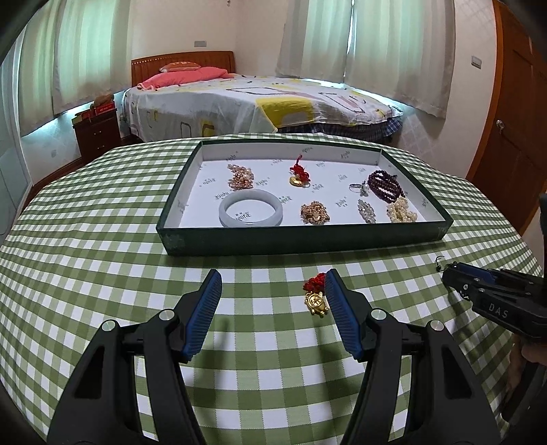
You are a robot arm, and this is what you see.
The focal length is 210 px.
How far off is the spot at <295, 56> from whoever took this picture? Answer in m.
Looks like 1.614 m.
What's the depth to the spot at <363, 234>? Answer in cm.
18.7 cm.
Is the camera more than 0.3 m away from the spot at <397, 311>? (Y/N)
N
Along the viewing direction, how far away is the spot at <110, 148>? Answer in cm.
The camera is 148.6 cm from the spot at <110, 148>.
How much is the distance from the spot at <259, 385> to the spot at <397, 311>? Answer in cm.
About 12.8 cm, straight-line.
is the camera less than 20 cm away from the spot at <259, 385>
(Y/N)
Y
